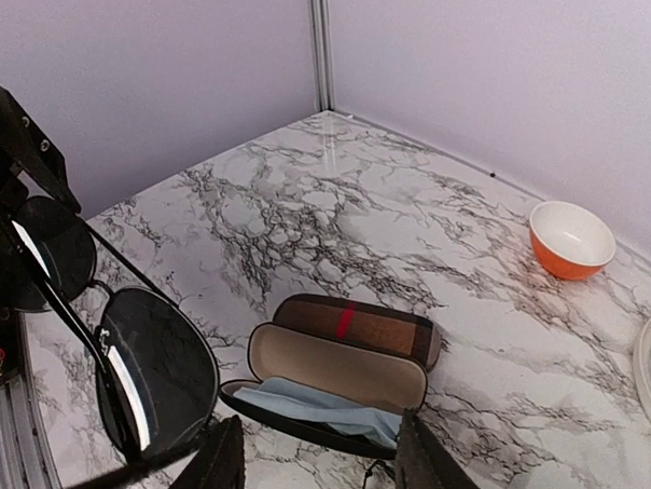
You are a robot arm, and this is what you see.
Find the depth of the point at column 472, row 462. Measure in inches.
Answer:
Approximately 10.0 inches.
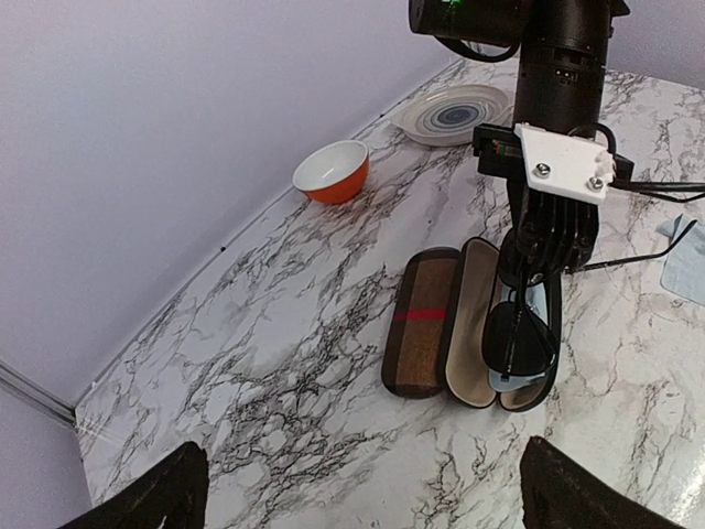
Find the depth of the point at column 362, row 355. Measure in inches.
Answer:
Approximately 14.2 inches.
